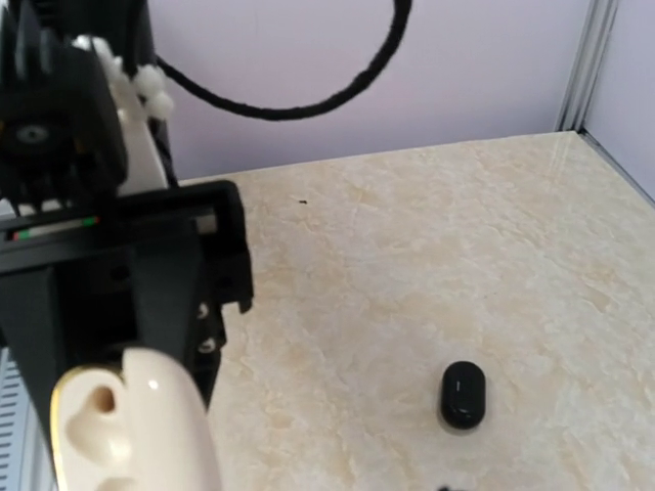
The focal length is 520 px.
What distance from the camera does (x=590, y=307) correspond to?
536 mm

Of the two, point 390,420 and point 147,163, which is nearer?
point 147,163

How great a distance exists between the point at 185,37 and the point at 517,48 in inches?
19.40

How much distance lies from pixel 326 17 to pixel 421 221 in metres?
0.29

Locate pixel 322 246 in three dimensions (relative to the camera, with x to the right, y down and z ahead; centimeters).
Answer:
(0.0, 0.0, 60.8)

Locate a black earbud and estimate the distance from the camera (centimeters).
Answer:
[462, 394], 43.8 centimeters

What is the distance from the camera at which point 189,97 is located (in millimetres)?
681

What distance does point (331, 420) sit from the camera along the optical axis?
0.45 metres

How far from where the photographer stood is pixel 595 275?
57.0 centimetres

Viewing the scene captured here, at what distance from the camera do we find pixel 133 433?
10.4 centimetres

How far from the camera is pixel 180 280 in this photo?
151 mm

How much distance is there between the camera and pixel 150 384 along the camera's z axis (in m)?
0.11

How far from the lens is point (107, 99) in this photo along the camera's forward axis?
0.11 meters

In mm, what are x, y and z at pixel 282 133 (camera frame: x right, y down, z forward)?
(-58, -165, 756)

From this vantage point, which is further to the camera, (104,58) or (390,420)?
(390,420)

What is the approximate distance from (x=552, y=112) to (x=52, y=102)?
0.91m

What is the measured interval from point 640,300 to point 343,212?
0.37 metres

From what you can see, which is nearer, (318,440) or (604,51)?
(318,440)
